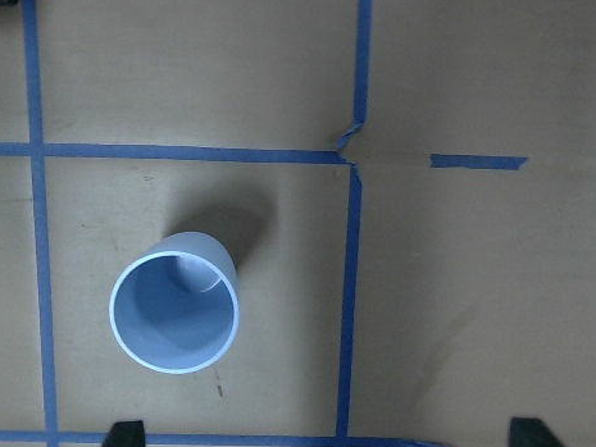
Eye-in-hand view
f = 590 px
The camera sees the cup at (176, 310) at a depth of 17.2 inches.
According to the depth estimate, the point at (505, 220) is 18.2 inches from the camera.
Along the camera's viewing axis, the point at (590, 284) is 18.8 inches out.
